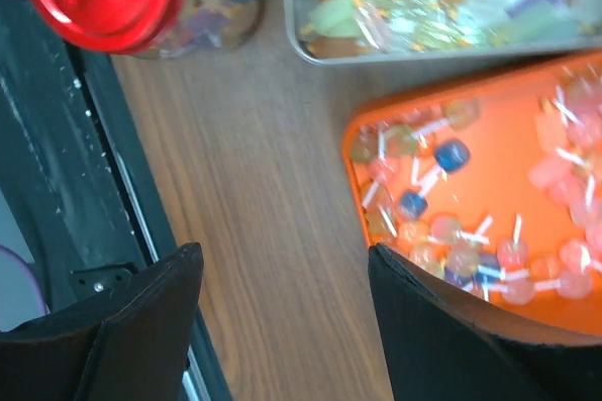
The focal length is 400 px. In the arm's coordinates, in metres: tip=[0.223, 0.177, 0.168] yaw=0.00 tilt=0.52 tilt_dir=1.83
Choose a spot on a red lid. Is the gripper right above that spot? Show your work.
Red lid: pixel (107, 2)
Going straight down, the gripper lands at: (316, 149)
Gap right in the picture: about -0.070 m
Gap up in the picture: about 0.088 m
Picture right, in the arm's axes = (cos(yaw), sin(yaw)) = (cos(0.00), sin(0.00)) = (1.000, 0.000)
Picture up, in the arm's axes = (-sin(yaw), cos(yaw)) = (0.000, 1.000)
Move = gap right * picture right + gap up * picture up = -0.070 * (1.000, 0.000) + 0.088 * (0.000, 1.000) = (-0.070, 0.088) m
Target = tip + move = (0.223, 0.177) + (-0.070, 0.088) = (0.153, 0.265) m
Length of the move = sqrt((-0.070)^2 + 0.088^2) = 0.112 m
Lined up (within 0.02 m)? 0.112 >= 0.02, so no
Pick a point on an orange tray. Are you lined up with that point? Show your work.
Orange tray: pixel (493, 186)
Going straight down, the gripper lands at: (316, 149)
Gap right in the picture: about 0.128 m
Gap up in the picture: about -0.020 m
Picture right, in the arm's axes = (cos(yaw), sin(yaw)) = (cos(0.00), sin(0.00)) = (1.000, 0.000)
Picture up, in the arm's axes = (-sin(yaw), cos(yaw)) = (0.000, 1.000)
Move = gap right * picture right + gap up * picture up = 0.128 * (1.000, 0.000) + (-0.020) * (0.000, 1.000) = (0.128, -0.020) m
Target = tip + move = (0.223, 0.177) + (0.128, -0.020) = (0.351, 0.157) m
Length of the move = sqrt(0.128^2 + (-0.020)^2) = 0.130 m
Lined up (within 0.02 m)? 0.130 >= 0.02, so no
